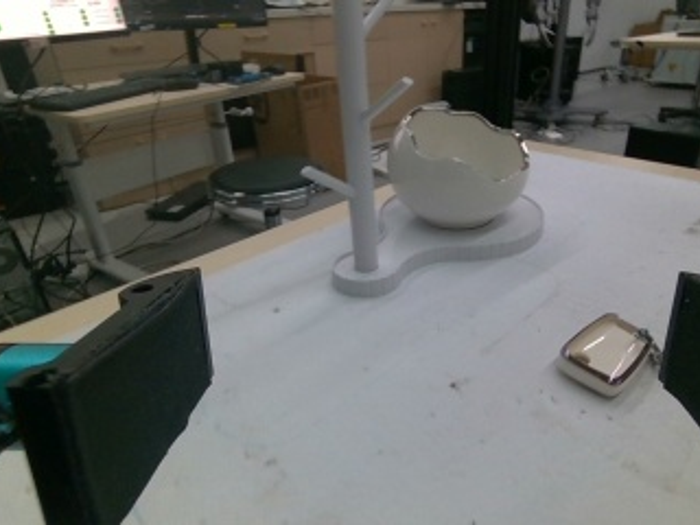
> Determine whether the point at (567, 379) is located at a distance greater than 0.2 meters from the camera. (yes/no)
yes
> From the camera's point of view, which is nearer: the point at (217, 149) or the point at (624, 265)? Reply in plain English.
The point at (624, 265) is the nearer one.
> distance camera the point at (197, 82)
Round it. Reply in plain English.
That's 1.5 meters.
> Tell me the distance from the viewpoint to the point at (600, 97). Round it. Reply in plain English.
I'd estimate 3.9 meters.
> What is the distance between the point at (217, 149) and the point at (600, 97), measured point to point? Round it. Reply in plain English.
Somewhere around 3.5 meters.
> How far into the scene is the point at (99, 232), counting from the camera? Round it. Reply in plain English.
The depth is 1.7 meters.
